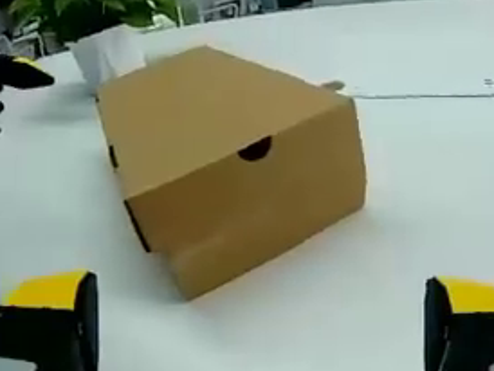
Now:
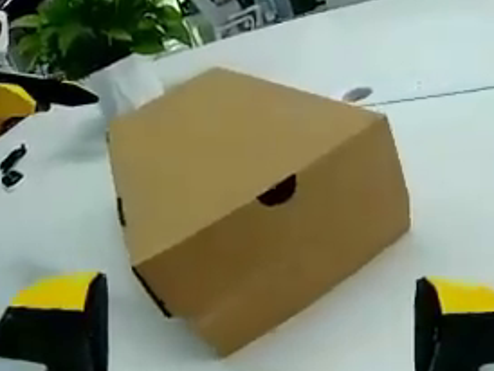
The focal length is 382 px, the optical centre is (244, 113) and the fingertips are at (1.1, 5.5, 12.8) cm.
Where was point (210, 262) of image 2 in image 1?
[191, 203]
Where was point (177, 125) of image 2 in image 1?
[164, 91]
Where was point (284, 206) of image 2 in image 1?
[260, 162]
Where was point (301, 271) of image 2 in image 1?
[269, 226]
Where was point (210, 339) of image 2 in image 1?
[182, 278]
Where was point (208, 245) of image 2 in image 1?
[192, 188]
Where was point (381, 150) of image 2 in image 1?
[346, 128]
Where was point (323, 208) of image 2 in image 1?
[292, 171]
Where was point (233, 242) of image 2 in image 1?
[214, 188]
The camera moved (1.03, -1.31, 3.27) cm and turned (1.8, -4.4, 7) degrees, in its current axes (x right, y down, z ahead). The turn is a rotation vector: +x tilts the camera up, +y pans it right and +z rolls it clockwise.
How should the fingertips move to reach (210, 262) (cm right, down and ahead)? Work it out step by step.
Match in image 1: (191, 203)
Lens distortion: too large to triangulate
Depth by eye ≈ 17.9 cm
Right of the camera ≈ -1.7 cm
Down from the camera ≈ 7.4 cm
Offset = (right, down, depth) - fingertips = (-1.7, 7.4, 17.9) - (1.1, 5.5, 12.8) = (-2.8, 1.9, 5.1) cm
Between the fingers? no
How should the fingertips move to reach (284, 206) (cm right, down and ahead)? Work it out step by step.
Match in image 1: (260, 162)
Lens distortion: small
Corrected for the turn = (260, 162) rotated by (-1.8, 4.4, -7) degrees = (296, 170)
Shift in y = 170 - 206 = -36 px
Pixels from centre = 170 - 113 = 57 px
Depth = (focal length × move down - pixels from centre × move ahead) / shift = (382 × (-1.31) - 57 × 3.27) / (-36) = (-500.42 - 186.39) / (-36) = -686.81 / (-36) = 19.1 cm
Right of the camera ≈ 2.1 cm
Down from the camera ≈ 4.8 cm
Offset = (right, down, depth) - fingertips = (2.1, 4.8, 19.1) - (1.1, 5.5, 12.8) = (1.0, -0.7, 6.3) cm
Between the fingers? no
